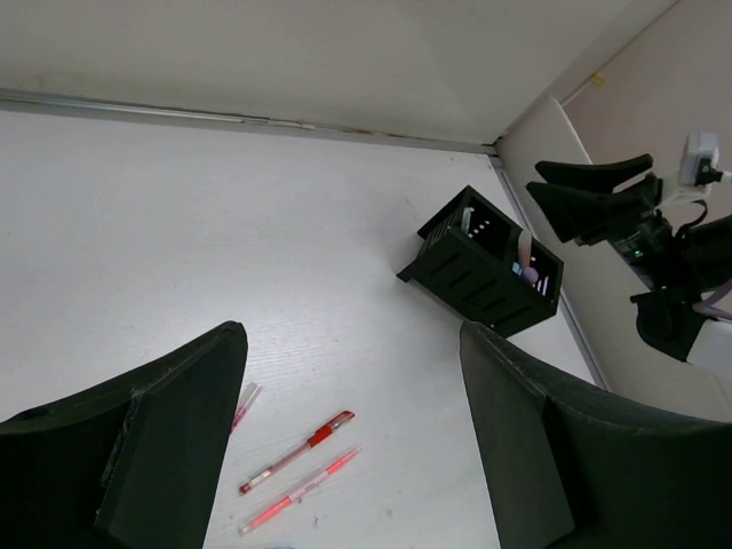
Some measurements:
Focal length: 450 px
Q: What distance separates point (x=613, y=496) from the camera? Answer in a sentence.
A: The estimated depth of point (x=613, y=496) from the camera is 0.059 m.
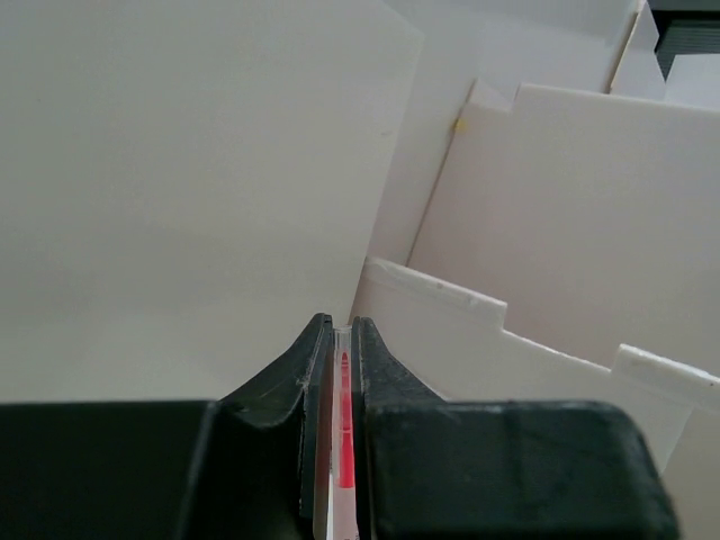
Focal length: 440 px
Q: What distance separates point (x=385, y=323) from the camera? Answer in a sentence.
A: The estimated depth of point (x=385, y=323) from the camera is 0.585 m.
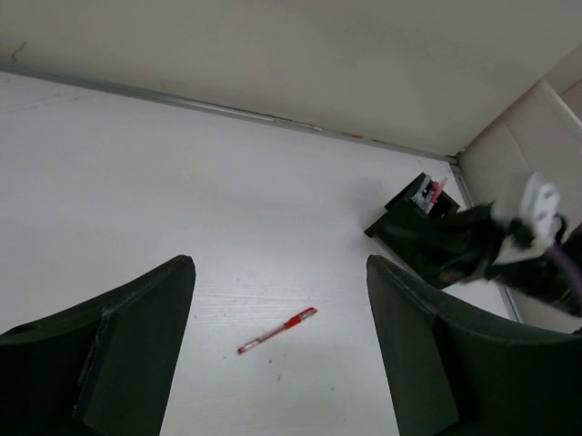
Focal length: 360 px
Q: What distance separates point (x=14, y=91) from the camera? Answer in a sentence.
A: The estimated depth of point (x=14, y=91) from the camera is 0.586 m.
